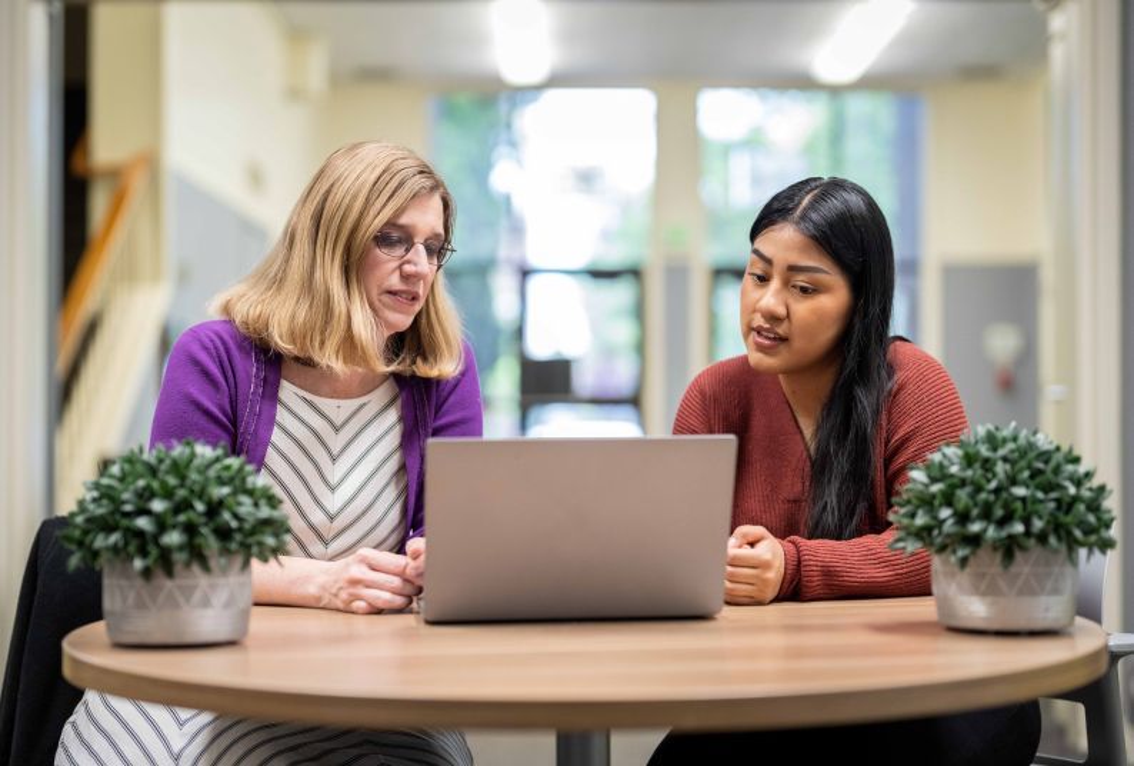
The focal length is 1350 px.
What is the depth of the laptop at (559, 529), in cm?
145.1
